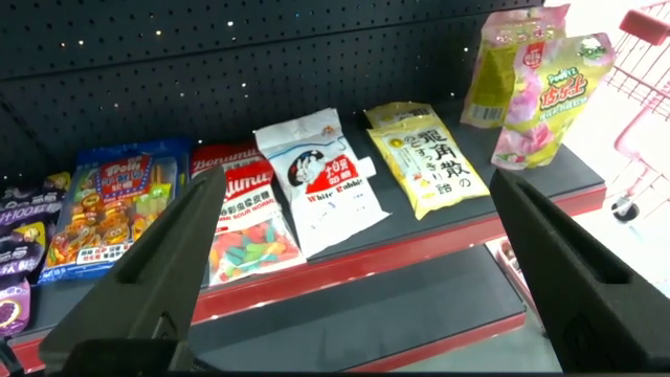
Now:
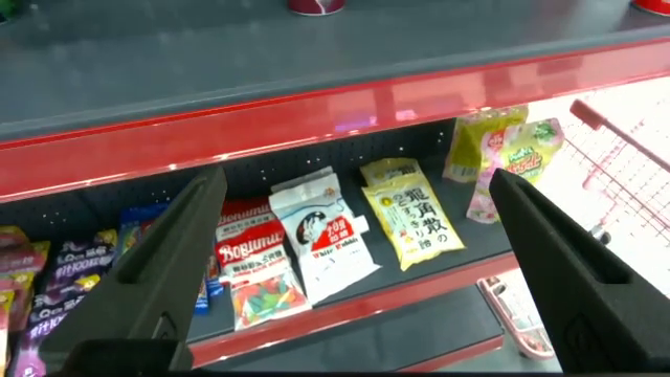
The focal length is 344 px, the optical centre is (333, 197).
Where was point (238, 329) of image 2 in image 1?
[213, 285]
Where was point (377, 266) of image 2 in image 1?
[386, 213]
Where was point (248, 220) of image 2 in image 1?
[231, 164]
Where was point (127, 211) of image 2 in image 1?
[85, 152]
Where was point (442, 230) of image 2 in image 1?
[464, 174]
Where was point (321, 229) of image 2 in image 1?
[319, 170]
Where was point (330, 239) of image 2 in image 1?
[329, 180]
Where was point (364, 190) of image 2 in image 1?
[370, 131]
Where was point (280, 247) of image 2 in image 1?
[267, 188]
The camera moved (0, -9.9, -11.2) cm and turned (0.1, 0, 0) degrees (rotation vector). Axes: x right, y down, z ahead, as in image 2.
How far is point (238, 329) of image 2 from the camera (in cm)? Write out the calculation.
Same point in image 1: (213, 285)
Lens distortion: small
Corrected for the turn = (213, 285) rotated by (-0.1, 0, 0) degrees = (213, 286)
Parallax in y = 286 − 329 = -43 px
Pixels from centre = 286 − 197 = 89 px
Depth = (focal length × move down − pixels from centre × move ahead) ÷ parallax = (344 × (-9.9) − 89 × (-11.2)) ÷ (-43) = (-3405.6 − (-996.8)) ÷ (-43) = -2408.8 ÷ (-43) = 56.0 cm
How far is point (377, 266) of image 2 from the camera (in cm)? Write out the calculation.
Same point in image 1: (386, 213)
Lens distortion: small
Corrected for the turn = (386, 213) rotated by (-0.1, 0, 0) degrees = (386, 214)
Parallax in y = 214 − 266 = -52 px
Pixels from centre = 214 − 197 = 17 px
Depth = (focal length × move down − pixels from centre × move ahead) ÷ parallax = (344 × (-9.9) − 17 × (-11.2)) ÷ (-52) = (-3405.6 − (-190.4)) ÷ (-52) = -3215.2 ÷ (-52) = 61.8 cm
